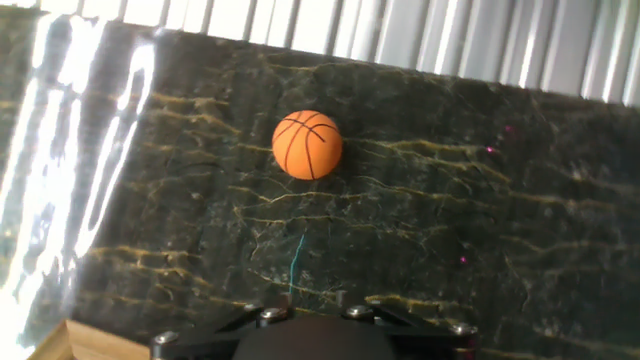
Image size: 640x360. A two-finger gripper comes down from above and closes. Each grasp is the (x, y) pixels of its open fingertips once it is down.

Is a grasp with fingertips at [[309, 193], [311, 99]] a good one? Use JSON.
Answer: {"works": true}

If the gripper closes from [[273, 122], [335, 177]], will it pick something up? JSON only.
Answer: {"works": true}

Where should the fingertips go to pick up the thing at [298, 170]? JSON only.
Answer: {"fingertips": [[265, 163], [350, 129]]}

